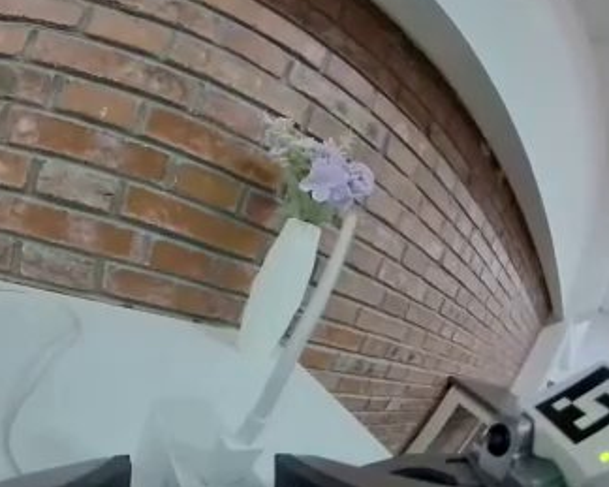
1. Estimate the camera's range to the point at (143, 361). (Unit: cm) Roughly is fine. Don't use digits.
Twenty-five centimetres
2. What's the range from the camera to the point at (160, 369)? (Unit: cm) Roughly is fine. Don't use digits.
Twenty-five centimetres
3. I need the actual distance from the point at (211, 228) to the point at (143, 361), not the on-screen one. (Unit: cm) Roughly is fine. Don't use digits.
Twenty-four centimetres
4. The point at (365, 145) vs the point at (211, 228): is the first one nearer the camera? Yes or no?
No
